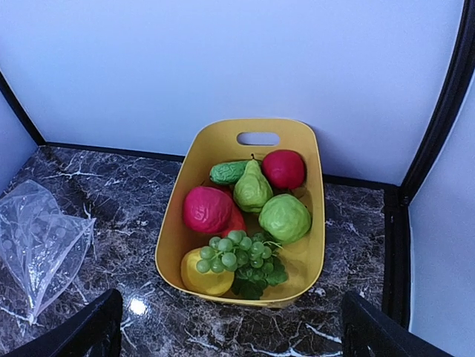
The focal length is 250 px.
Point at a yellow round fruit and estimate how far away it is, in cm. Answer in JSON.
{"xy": [213, 284], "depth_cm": 32.1}
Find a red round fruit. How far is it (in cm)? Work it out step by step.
Position in the image: (283, 165)
Endpoints: (262, 169), (304, 169)
Size in pixels = 304 - 262 = 42 px
Actual size: about 7.5 cm
Distance = focal length * actual size / size in pixels = 250 * 7.5 / 42 = 44.6 cm
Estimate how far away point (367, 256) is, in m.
0.367
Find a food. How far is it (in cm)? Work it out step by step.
Position in the image: (284, 217)
Endpoints: (266, 202), (304, 234)
Size in pixels = sqrt((304 - 266)^2 + (234 - 202)^2) = 50 px
Actual size: about 7.6 cm
Distance = focal length * actual size / size in pixels = 250 * 7.6 / 50 = 38.0 cm
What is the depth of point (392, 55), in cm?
28.6
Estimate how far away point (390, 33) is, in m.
0.264
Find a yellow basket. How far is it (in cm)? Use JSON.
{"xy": [215, 146], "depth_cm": 47.5}
